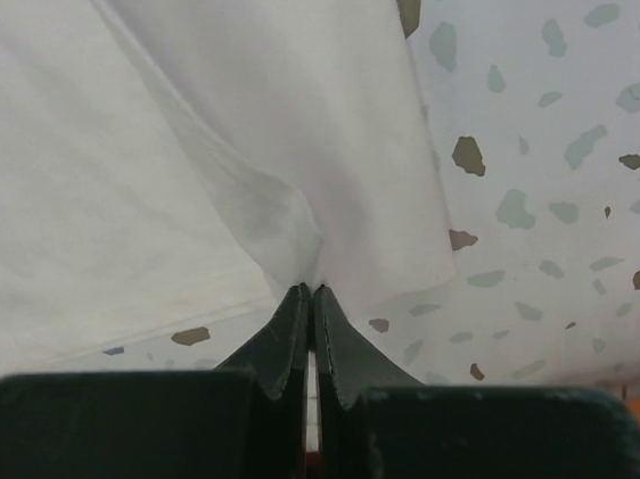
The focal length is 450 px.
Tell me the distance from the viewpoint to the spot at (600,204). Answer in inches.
Maybe 8in.
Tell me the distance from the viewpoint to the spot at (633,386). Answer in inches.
Maybe 10in.
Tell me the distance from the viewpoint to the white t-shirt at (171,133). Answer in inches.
Maybe 7in.
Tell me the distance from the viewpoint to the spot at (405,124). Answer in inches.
Maybe 7in.
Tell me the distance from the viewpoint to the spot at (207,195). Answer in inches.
Maybe 8in.
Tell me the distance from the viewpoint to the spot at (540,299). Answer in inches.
Maybe 9in.
